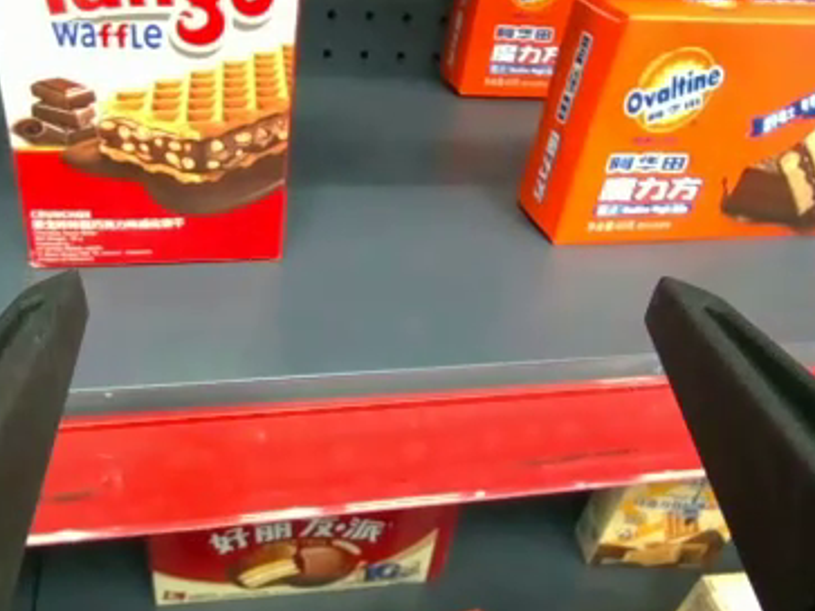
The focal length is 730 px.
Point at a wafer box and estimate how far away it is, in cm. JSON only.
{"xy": [331, 553], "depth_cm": 64.7}
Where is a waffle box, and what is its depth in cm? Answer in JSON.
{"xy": [140, 5], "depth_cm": 25.6}
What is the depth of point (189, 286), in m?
0.292
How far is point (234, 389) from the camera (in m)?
0.249
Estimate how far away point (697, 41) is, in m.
0.296
